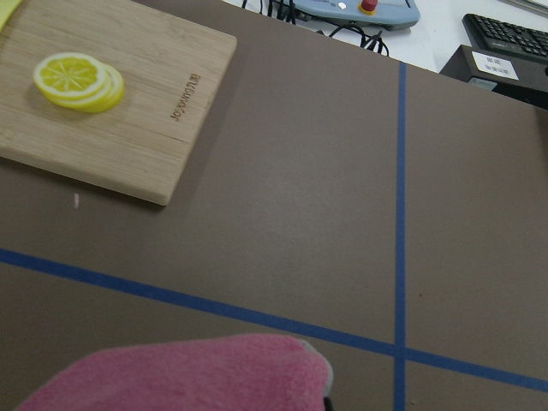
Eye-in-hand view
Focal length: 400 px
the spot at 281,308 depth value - 332 millimetres.
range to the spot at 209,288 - 325 millimetres.
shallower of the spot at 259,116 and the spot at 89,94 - The spot at 89,94.
